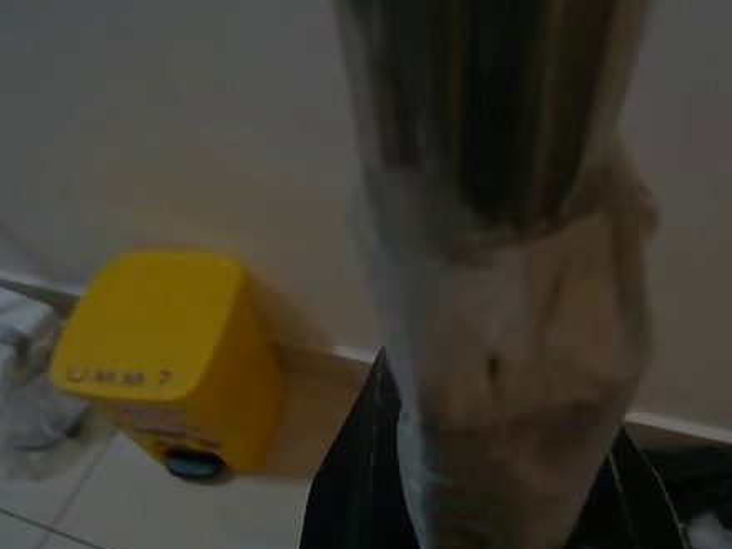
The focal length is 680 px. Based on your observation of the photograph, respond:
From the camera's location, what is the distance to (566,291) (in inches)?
2.50

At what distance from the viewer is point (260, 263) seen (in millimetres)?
961

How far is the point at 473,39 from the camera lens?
63mm

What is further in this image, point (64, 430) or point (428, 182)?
point (64, 430)

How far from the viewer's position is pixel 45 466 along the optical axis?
115.8 cm

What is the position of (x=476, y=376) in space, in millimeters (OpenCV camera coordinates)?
(11, 10, 64)

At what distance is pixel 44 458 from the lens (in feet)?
3.835

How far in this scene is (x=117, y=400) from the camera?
2.963 ft

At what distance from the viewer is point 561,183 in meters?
0.065

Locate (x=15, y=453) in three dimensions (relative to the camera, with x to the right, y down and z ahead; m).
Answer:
(-0.578, 0.297, 1.180)

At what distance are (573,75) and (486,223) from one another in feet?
0.056

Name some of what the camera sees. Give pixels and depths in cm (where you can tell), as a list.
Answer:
- yellow box [158, 350]
- handle [503, 296]: 6.3 cm

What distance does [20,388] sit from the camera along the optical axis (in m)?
1.210

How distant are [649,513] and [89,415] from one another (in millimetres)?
1257

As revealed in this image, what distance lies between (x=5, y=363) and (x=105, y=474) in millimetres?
288

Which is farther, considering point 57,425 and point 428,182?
point 57,425

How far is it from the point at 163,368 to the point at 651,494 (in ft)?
2.894
